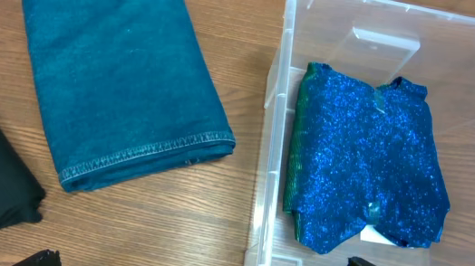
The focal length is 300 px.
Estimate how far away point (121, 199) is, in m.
0.374
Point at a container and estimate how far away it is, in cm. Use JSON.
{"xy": [383, 40], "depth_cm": 36.8}
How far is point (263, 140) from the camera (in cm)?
41.2
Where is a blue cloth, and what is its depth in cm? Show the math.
Pixel: (365, 179)
Endpoints: (289, 155), (440, 170)
Size in the image = √((440 − 289)² + (170 − 155)²) = 152 px
Physical size ≈ 19.5 cm
Depth = focal length × physical size / size in the image = 300 × 19.5 / 152 = 38.5 cm
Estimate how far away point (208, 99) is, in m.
0.365
